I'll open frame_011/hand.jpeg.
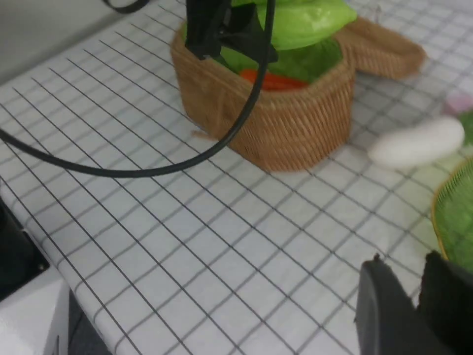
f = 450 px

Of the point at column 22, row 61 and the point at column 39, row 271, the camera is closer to the point at column 39, row 271.
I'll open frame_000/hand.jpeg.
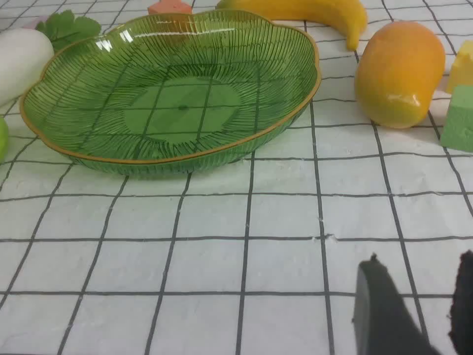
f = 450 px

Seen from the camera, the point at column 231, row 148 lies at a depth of 299 millimetres.
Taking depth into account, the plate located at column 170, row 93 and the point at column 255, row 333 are 264 millimetres apart.
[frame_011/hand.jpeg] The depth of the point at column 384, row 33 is 741 millimetres.
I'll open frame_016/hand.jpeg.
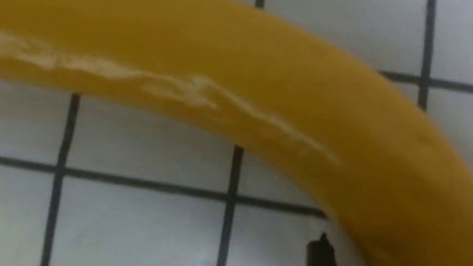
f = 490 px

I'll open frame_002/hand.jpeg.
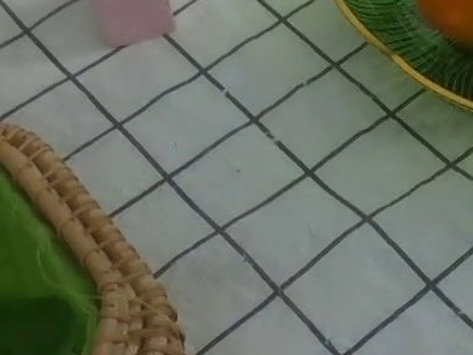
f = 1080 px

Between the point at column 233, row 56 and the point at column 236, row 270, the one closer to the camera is the point at column 236, row 270.
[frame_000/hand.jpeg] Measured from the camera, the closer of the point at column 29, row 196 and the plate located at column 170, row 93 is the point at column 29, row 196.
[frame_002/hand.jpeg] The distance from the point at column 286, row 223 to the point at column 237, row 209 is 23 millimetres.
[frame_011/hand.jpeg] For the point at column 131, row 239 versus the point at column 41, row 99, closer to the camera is the point at column 131, row 239.
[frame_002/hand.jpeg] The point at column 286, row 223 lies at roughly 476 millimetres from the camera.
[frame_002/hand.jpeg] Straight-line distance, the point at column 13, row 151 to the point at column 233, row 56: 215 millimetres.
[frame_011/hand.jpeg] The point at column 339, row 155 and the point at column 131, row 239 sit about 312 millimetres from each other.
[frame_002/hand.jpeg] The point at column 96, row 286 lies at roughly 316 millimetres from the camera.
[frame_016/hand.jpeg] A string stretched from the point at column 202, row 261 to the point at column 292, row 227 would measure 31 millimetres.
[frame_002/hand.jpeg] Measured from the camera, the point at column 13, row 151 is 347 millimetres away.
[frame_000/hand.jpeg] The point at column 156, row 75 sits 457 millimetres from the camera.
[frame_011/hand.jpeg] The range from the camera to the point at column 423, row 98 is 706 millimetres.
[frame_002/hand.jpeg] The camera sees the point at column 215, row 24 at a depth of 560 millimetres.
